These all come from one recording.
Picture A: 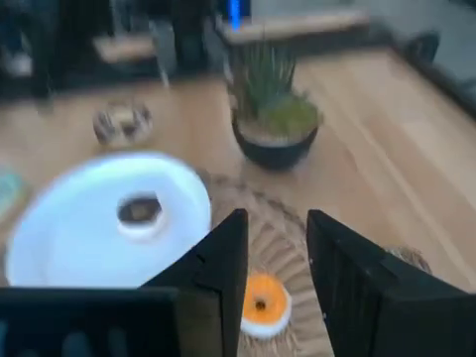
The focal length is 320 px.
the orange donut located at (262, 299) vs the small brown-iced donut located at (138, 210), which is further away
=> The small brown-iced donut.
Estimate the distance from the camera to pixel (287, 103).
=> Approx. 0.362 m.
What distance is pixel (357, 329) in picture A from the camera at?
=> Approx. 0.070 m.
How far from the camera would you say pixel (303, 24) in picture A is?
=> Approx. 0.677 m.
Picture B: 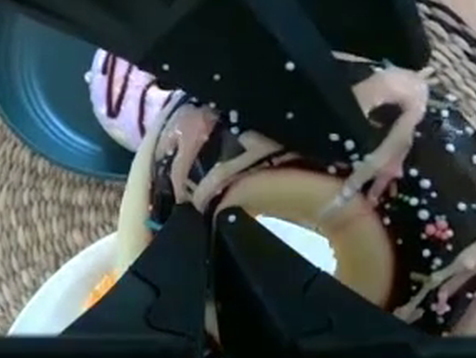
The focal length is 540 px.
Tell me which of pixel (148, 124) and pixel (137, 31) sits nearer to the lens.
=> Pixel (137, 31).
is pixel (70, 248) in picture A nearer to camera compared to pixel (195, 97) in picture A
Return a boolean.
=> True
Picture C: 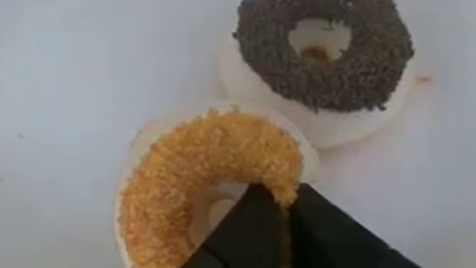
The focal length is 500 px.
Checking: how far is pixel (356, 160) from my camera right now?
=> Approx. 0.134 m.
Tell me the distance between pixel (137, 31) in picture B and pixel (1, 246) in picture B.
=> Approx. 0.217 m.
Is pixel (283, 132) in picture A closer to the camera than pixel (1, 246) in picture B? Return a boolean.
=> False
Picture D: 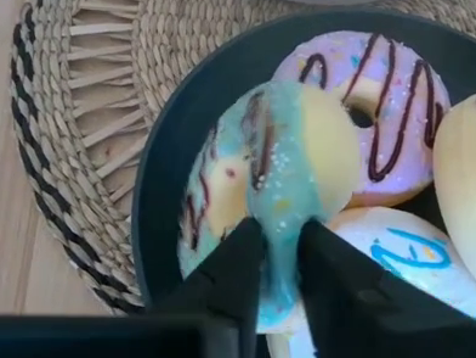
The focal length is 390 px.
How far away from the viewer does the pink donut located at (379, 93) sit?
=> Approx. 0.168 m.
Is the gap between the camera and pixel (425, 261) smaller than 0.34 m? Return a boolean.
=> True
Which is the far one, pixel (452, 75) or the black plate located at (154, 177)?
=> Pixel (452, 75).
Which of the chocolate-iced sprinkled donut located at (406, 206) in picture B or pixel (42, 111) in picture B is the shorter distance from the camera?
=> The chocolate-iced sprinkled donut located at (406, 206) in picture B.
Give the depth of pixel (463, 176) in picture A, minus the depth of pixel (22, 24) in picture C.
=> 0.225 m.
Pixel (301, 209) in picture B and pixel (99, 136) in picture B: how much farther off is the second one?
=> Approx. 0.157 m.
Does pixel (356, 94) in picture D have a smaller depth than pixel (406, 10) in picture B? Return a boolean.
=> False
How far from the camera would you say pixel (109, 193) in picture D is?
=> Approx. 0.186 m.
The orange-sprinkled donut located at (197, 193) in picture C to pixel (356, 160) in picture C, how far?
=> Approx. 0.050 m.
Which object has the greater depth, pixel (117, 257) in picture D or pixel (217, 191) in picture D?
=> Pixel (117, 257) in picture D.
